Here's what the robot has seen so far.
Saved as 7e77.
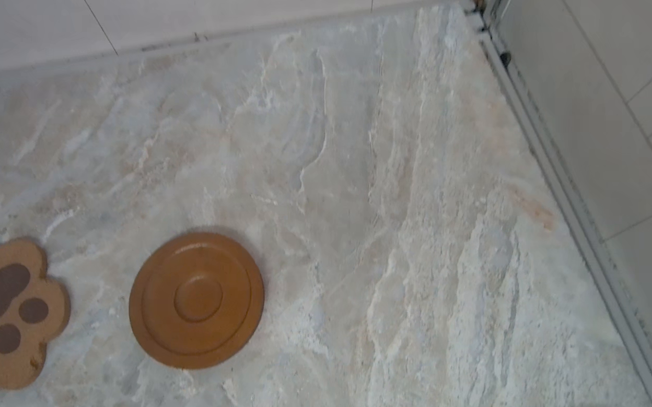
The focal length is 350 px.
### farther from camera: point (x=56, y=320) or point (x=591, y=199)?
point (x=591, y=199)

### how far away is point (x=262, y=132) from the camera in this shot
around 37.8 cm

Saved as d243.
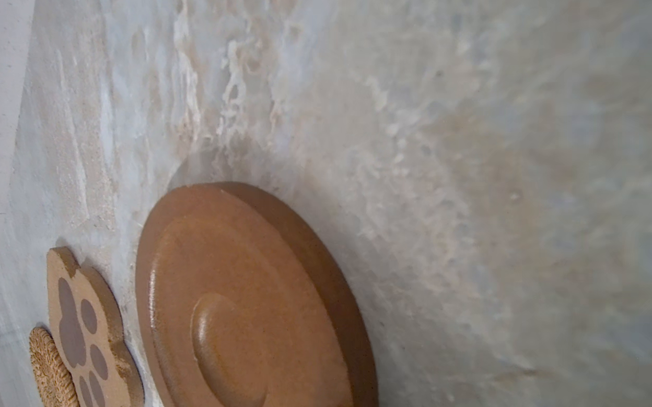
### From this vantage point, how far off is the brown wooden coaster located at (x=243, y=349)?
around 11.2 cm

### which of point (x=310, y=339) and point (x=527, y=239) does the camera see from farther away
point (x=310, y=339)

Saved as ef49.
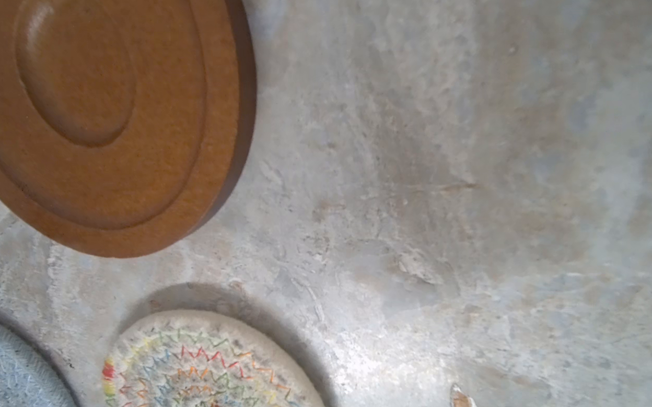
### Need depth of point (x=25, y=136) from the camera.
around 12.4 cm

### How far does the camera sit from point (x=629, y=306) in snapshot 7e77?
around 33.0 cm

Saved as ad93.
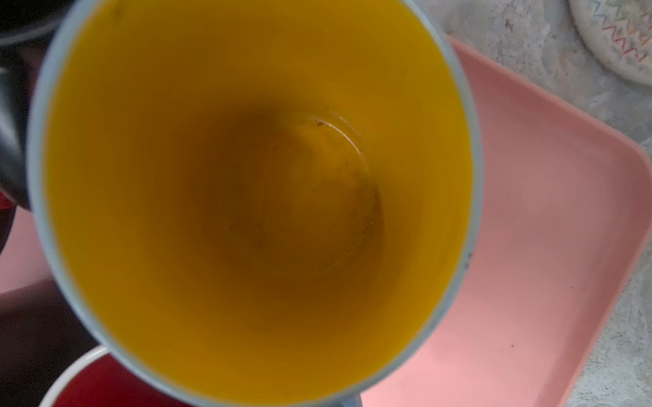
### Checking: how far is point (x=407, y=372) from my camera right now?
around 18.4 cm

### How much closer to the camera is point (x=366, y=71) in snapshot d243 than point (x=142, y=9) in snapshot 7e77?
33.4 cm

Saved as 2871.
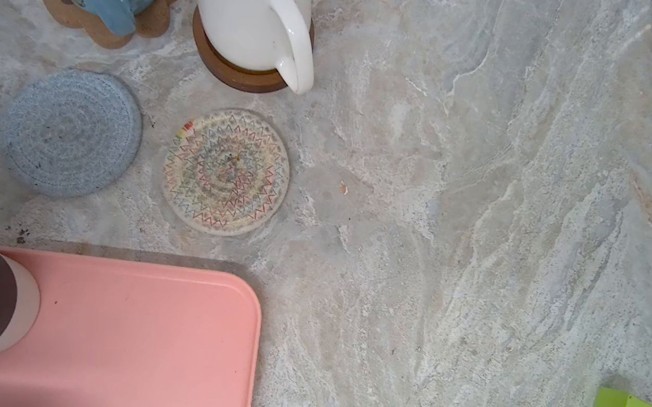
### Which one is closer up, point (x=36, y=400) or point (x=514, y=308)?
point (x=36, y=400)

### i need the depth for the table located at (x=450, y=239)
around 32.2 cm

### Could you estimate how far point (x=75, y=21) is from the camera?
around 34.0 cm

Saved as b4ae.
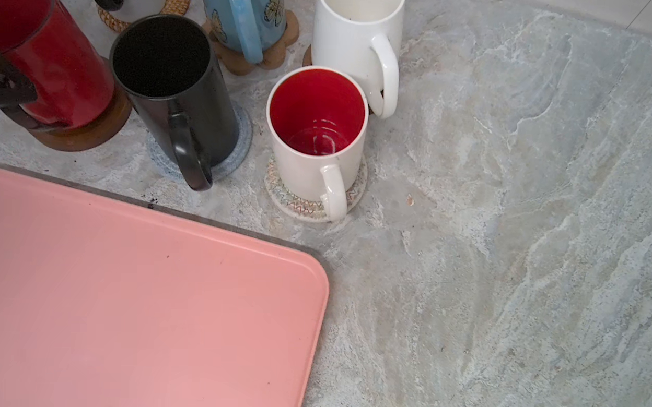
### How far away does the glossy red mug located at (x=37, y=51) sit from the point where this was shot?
around 30.9 cm

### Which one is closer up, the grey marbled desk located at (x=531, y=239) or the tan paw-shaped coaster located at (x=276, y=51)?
the grey marbled desk

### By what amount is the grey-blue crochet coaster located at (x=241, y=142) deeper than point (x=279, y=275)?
around 5.7 cm

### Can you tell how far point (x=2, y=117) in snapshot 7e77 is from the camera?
around 38.5 cm

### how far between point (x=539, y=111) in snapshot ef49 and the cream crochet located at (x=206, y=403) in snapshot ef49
around 15.0 cm

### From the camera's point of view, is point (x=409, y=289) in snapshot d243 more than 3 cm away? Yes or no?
yes

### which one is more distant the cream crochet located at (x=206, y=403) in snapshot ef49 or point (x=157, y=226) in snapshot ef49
the cream crochet located at (x=206, y=403) in snapshot ef49

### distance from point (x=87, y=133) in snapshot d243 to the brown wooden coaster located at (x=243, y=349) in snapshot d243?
around 13.7 cm

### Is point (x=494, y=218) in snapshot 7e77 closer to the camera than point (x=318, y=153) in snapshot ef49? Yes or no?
no

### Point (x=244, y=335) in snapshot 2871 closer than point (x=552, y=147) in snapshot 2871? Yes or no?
yes

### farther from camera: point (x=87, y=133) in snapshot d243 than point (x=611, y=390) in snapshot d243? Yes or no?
yes

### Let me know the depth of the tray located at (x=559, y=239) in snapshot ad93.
around 18.5 cm

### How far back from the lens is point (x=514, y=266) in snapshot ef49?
around 10.3 cm

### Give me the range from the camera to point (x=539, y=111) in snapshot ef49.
around 9.4 cm

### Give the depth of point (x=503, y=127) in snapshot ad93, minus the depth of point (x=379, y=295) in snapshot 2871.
-11.5 cm

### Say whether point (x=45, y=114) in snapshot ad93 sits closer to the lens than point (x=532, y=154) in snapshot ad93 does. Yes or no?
yes

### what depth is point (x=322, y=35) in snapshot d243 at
around 9.0 cm

